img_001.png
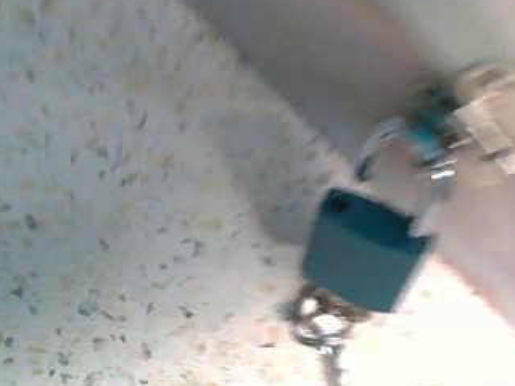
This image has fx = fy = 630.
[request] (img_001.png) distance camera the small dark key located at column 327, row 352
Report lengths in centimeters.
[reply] ~16.0 cm
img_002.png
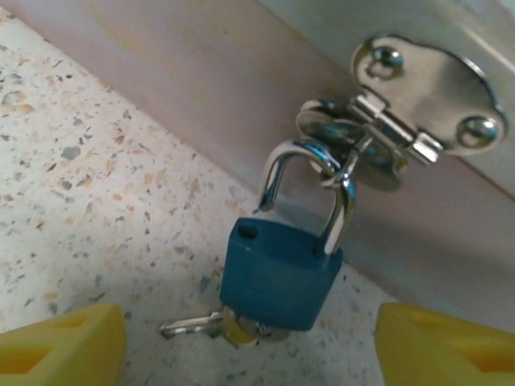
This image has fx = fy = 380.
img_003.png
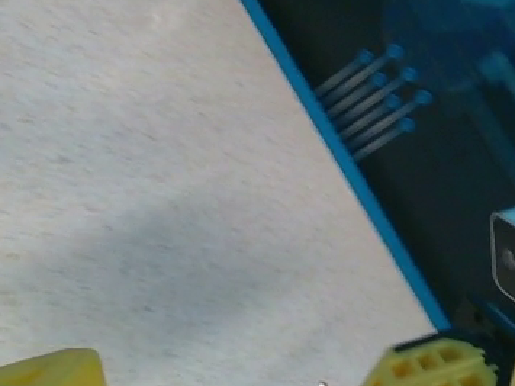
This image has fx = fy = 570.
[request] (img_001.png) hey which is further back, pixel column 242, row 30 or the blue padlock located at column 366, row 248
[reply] Pixel column 242, row 30
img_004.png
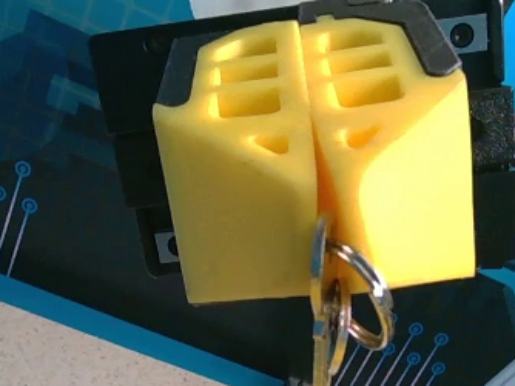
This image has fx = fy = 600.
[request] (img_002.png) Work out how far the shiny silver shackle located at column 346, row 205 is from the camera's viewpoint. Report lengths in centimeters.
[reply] ~7.4 cm
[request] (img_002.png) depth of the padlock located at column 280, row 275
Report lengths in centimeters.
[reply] ~8.3 cm
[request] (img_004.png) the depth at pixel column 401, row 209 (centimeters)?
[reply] ~8.2 cm
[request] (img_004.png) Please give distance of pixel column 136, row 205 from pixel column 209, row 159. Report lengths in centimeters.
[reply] ~7.4 cm
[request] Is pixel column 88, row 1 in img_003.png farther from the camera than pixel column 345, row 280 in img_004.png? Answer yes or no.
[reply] Yes
